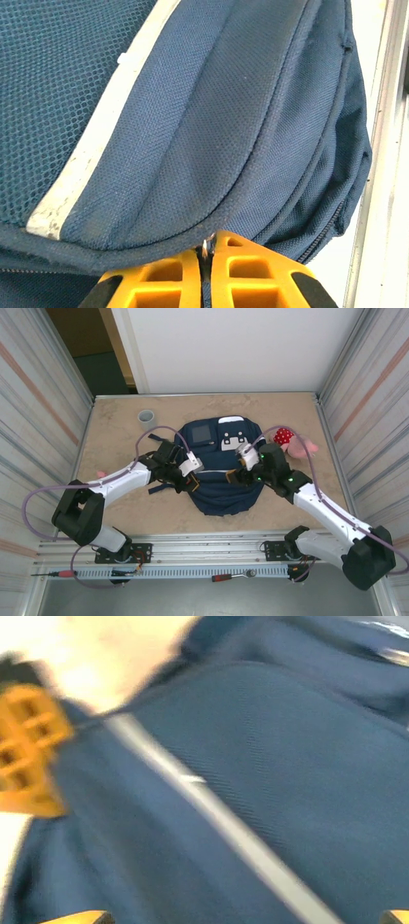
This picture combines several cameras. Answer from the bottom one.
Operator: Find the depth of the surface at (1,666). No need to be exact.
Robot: 7 in.
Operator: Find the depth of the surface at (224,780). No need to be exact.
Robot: 8 in.
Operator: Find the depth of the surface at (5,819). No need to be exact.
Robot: 13 in.
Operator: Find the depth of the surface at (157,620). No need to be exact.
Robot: 16 in.
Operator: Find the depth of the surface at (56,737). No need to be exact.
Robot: 8 in.
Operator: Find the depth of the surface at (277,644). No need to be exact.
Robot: 10 in.
